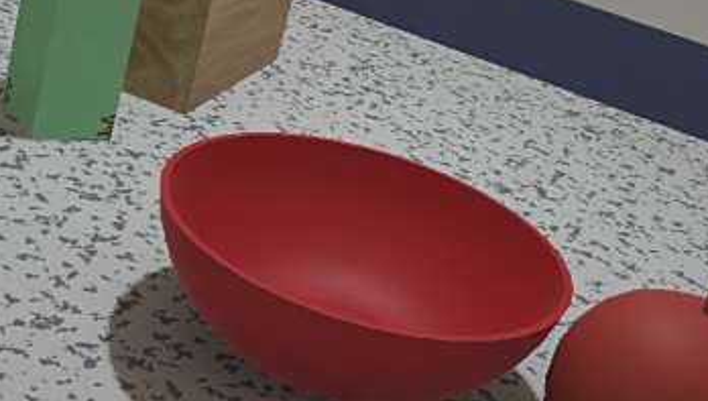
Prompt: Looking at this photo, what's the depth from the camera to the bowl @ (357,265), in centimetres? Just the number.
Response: 51.1

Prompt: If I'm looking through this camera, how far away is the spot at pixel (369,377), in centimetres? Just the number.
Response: 39.8

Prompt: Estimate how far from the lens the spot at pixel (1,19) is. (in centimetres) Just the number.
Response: 69.7

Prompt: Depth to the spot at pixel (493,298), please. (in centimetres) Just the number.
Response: 48.7

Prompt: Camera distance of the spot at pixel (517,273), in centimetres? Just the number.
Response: 48.4

